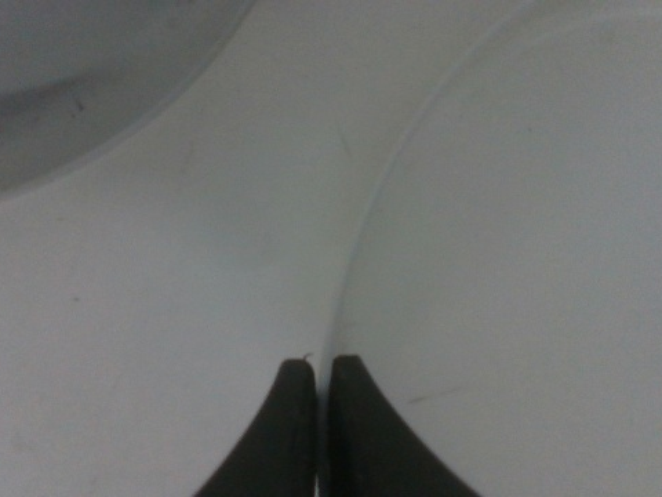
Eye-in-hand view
distance from camera to the white bowl at x=552, y=249	15.6 centimeters
distance from camera to the point at x=552, y=239	15.6 centimeters
distance from camera to the point at x=76, y=305	14.6 centimeters
distance from camera to the point at x=327, y=298	15.9 centimeters
distance from camera to the point at x=195, y=409	15.6 centimeters
distance from camera to the point at x=538, y=461	16.2 centimeters
the point at x=363, y=51 z distance from camera	15.2 centimeters
